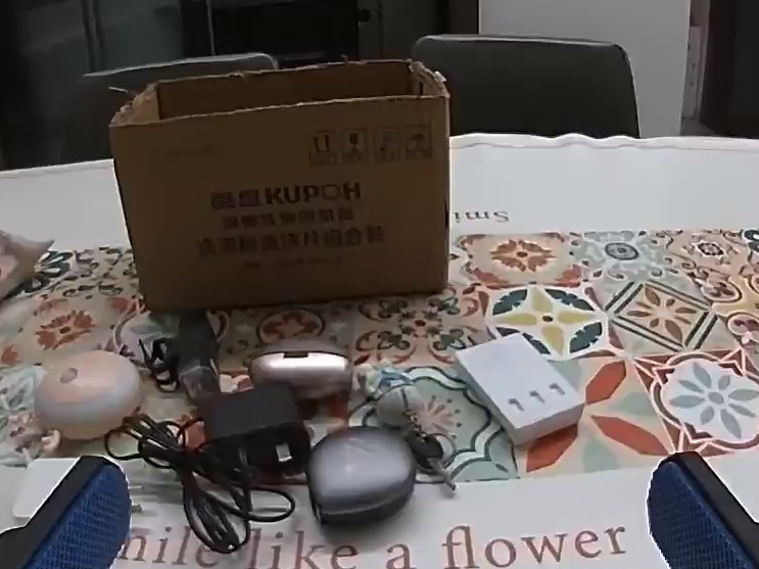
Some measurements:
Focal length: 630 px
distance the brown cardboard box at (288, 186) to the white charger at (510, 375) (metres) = 0.19
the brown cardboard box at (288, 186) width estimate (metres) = 0.23
